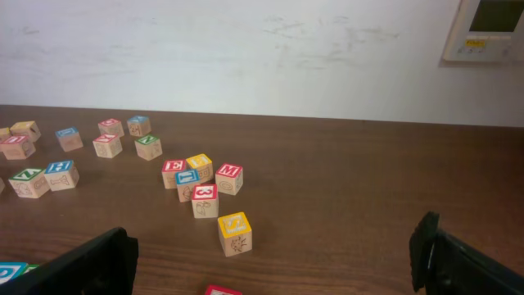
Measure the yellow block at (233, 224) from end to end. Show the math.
Actual span ≈ 3.0 cm
Endpoints: (221, 228), (247, 221)
Apparent span = √((247 − 221)² + (228 − 221)²) = 27 px
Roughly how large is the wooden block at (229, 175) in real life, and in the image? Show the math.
Actual span ≈ 4.1 cm
Endpoints: (226, 192), (232, 164)
Apparent span = √((232 − 226)² + (192 − 164)²) = 29 px
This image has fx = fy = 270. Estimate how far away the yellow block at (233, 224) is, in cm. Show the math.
Depth = focal length × actual span / apparent span = 270 × 3.0 / 27 = 30.0 cm
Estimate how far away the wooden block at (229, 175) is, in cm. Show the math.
Depth = focal length × actual span / apparent span = 270 × 4.1 / 29 = 38.2 cm
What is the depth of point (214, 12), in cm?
53.0
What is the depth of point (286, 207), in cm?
35.7
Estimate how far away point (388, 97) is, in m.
0.59
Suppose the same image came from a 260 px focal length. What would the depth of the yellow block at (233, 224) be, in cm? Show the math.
Depth = focal length × actual span / apparent span = 260 × 3.0 / 27 = 28.9 cm
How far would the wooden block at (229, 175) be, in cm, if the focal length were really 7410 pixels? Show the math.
Depth = focal length × actual span / apparent span = 7410 × 4.1 / 29 = 1047.6 cm
